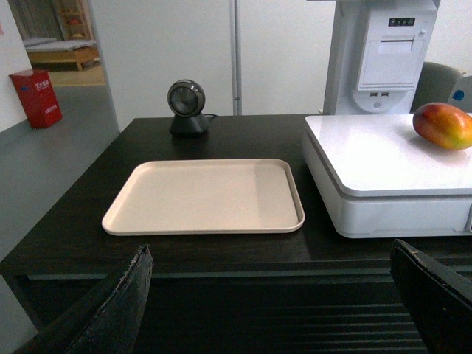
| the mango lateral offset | right: 11.1 inches |
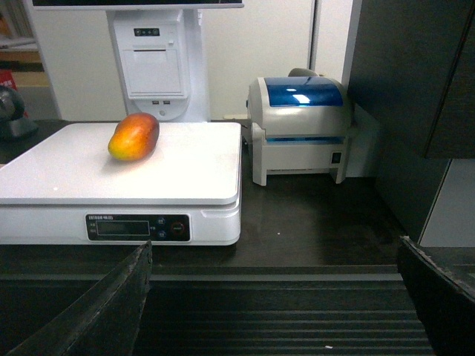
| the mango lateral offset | left: 6.7 inches |
